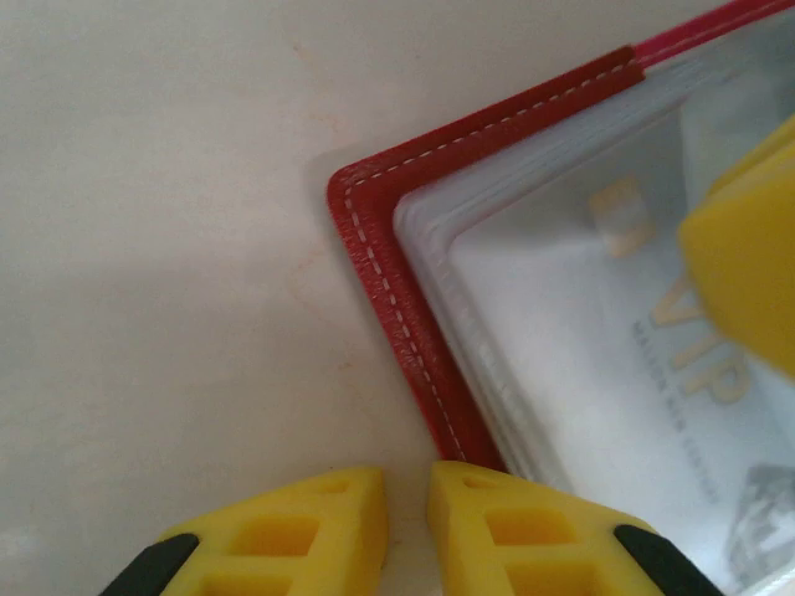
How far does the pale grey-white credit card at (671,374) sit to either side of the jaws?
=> 4.6 cm right.
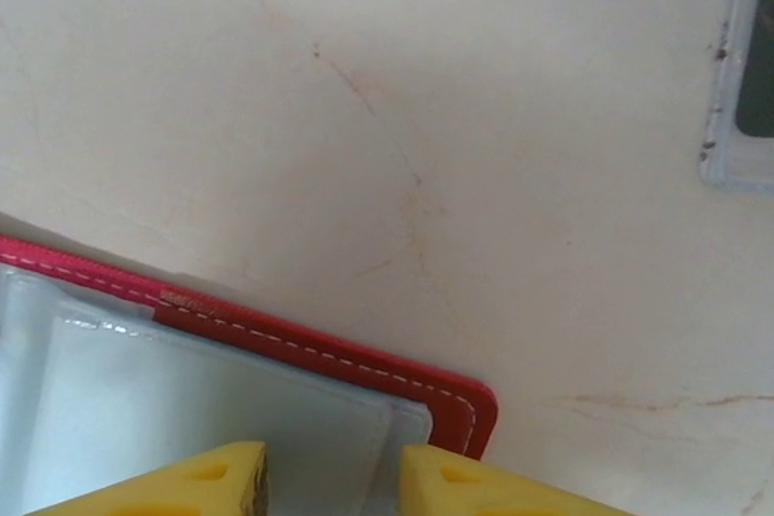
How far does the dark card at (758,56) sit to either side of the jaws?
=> 6.1 cm right.
